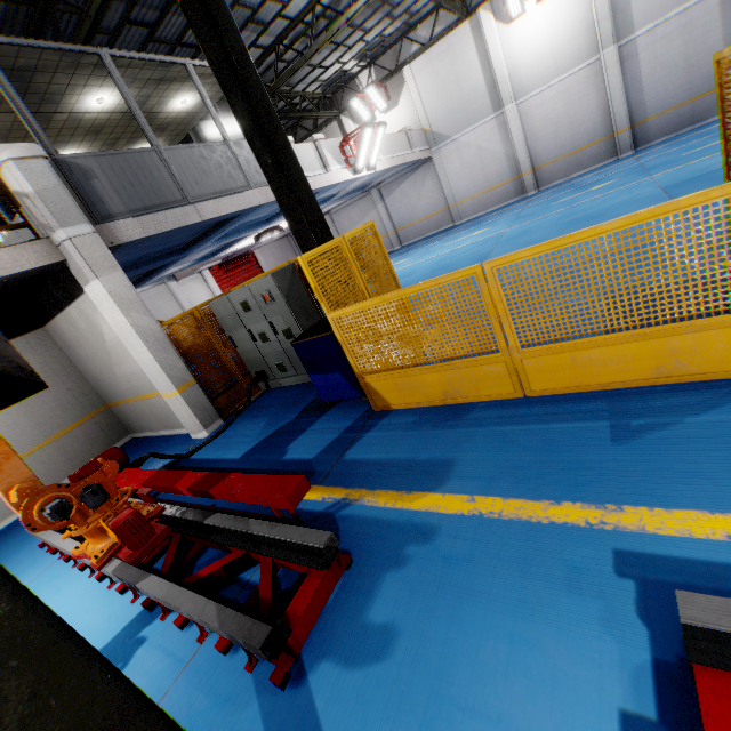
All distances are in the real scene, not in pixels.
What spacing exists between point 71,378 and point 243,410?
4746 mm

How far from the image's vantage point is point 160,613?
11.0 feet

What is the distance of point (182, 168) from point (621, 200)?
10735 millimetres

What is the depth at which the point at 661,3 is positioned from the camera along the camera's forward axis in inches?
532

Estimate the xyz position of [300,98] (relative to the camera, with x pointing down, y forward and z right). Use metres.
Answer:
(-13.32, 18.25, -3.22)

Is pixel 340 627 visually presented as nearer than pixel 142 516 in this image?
Yes

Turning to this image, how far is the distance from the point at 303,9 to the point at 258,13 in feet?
6.12

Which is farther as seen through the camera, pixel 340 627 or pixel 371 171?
pixel 371 171

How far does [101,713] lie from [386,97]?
23.6 m

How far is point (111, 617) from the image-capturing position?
3.61m

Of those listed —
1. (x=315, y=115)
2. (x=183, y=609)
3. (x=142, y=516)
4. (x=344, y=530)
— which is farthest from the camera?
(x=315, y=115)

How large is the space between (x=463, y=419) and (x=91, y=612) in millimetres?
4394

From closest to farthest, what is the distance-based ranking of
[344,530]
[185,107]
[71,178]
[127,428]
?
[344,530] < [71,178] < [127,428] < [185,107]

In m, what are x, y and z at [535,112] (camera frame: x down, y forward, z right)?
(-11.58, 16.73, 7.77)

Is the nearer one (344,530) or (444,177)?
(344,530)

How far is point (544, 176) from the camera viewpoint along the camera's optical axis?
1781cm

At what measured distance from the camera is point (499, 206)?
19.4 meters

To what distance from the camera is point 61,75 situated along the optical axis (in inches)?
279

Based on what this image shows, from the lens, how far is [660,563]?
201 cm

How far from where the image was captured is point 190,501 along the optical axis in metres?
5.04

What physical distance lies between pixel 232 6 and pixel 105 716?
15.2 metres

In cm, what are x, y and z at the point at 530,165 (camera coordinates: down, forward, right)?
(-970, 1769, 799)

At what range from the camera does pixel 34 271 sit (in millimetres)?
5852
